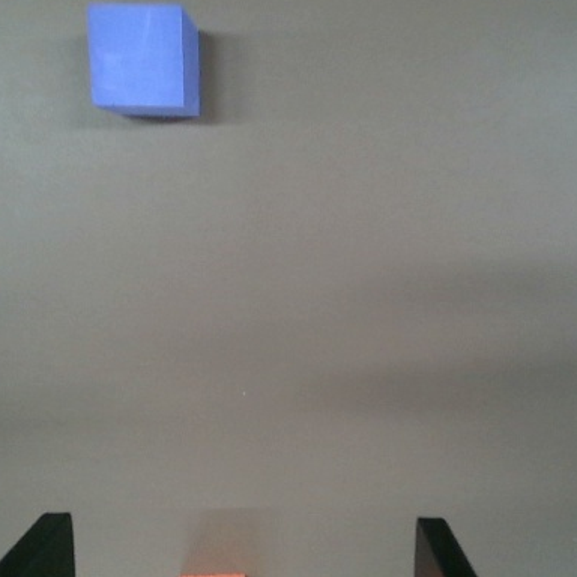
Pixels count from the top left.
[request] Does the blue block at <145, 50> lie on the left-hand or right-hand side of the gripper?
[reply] left
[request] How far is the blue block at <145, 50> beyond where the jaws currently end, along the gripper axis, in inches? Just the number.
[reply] 9
